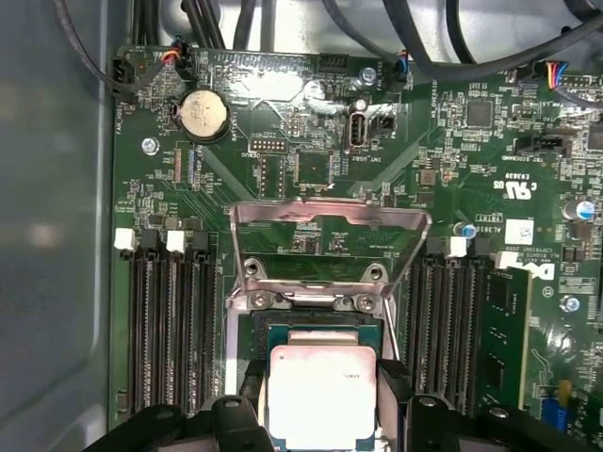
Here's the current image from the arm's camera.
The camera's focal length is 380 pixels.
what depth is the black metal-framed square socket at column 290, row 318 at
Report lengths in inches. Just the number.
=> 6.3
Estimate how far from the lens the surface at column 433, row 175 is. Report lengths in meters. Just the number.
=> 0.168
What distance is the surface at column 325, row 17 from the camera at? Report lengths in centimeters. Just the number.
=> 18.0
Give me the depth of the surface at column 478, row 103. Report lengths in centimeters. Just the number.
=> 17.0
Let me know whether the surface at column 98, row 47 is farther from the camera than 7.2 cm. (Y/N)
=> Y
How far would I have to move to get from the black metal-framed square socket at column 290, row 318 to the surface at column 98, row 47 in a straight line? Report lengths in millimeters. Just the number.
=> 139
